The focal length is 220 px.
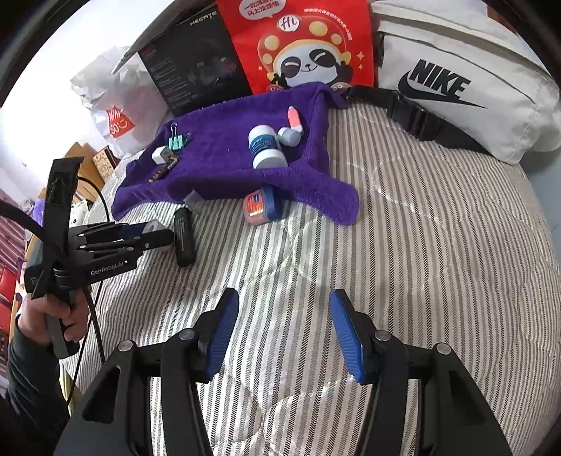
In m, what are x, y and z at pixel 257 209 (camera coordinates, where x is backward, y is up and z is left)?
(-0.201, 0.027, 0.026)

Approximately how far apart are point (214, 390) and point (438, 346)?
0.167 meters

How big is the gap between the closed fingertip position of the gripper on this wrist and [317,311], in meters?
0.043

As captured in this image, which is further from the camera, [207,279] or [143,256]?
[143,256]

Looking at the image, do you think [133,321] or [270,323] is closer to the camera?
[270,323]

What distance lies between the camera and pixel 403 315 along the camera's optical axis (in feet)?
0.456

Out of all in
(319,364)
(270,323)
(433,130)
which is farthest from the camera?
(433,130)

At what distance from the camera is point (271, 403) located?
0.128 meters

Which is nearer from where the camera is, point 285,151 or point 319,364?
point 319,364

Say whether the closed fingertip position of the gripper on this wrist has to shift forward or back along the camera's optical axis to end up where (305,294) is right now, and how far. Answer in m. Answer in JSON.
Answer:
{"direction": "forward", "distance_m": 0.039}

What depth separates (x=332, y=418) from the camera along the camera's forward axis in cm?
11.3

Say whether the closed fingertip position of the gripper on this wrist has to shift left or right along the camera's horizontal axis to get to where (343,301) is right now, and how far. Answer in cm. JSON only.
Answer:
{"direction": "right", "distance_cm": 2.8}

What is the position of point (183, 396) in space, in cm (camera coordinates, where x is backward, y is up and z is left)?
(-4.5, -4.6, 3.0)

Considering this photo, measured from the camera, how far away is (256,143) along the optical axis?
8.88 inches

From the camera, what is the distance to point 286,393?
0.131 m

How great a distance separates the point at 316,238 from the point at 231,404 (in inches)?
6.43

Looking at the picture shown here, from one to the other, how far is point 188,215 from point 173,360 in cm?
21.1

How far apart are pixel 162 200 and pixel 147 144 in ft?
0.942

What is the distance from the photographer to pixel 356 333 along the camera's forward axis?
78 mm

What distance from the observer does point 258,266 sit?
0.631 ft

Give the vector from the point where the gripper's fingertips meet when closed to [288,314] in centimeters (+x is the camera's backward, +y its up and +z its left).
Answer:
(-3.4, -2.4, -0.1)

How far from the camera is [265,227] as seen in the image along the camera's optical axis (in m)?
0.210

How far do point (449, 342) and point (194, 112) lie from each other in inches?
20.23

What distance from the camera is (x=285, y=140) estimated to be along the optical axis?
0.247 metres

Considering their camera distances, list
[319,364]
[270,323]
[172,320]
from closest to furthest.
[319,364] → [270,323] → [172,320]

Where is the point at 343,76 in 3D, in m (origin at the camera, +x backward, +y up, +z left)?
(-0.281, 0.274, -0.098)

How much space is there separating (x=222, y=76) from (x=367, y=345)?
0.459 metres
